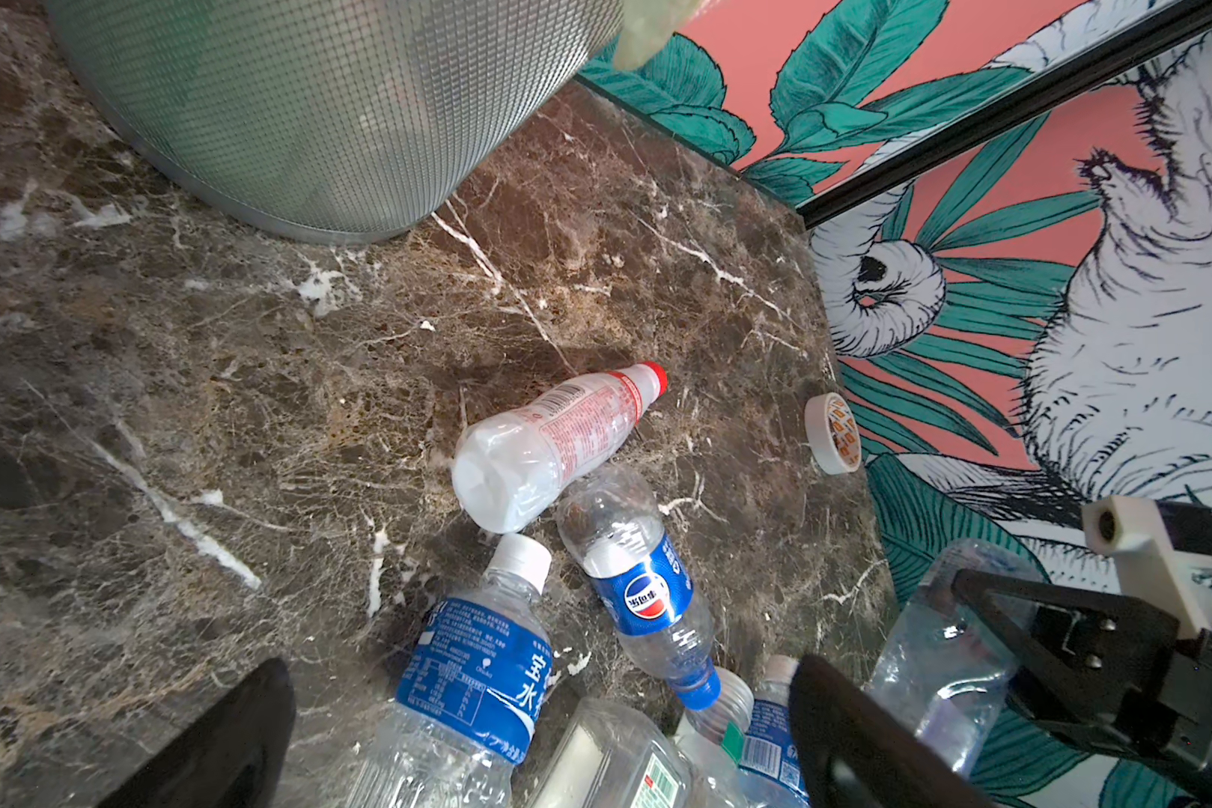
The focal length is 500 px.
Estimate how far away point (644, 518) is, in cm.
29.9
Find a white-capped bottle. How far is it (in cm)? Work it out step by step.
Position in the image: (474, 726)
Opposite edges: (399, 686), (529, 744)
Size in the image = sqrt((529 - 399)^2 + (744 - 686)^2) = 142 px
Real size: about 6.1 cm
Depth = focal length * real size / size in the image = 500 * 6.1 / 142 = 21.5 cm
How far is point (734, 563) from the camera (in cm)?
45.0
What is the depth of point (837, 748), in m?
0.081
